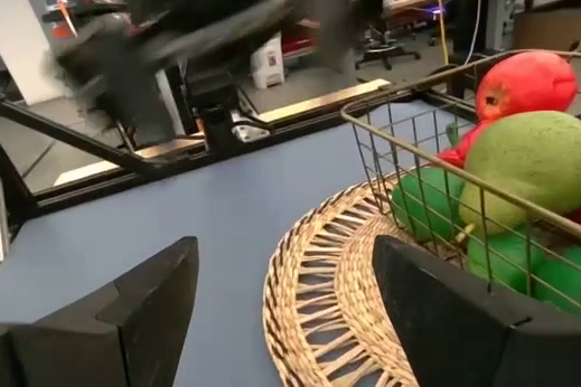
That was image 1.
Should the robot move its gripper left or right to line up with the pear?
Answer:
right
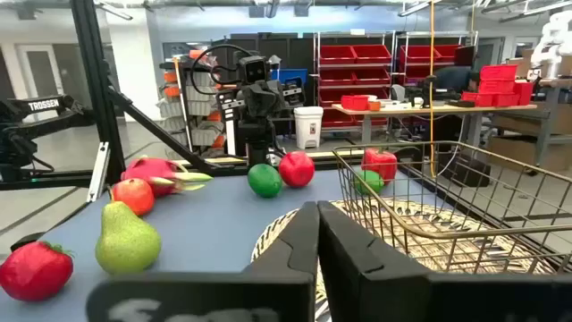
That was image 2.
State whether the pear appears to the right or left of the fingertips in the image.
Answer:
left
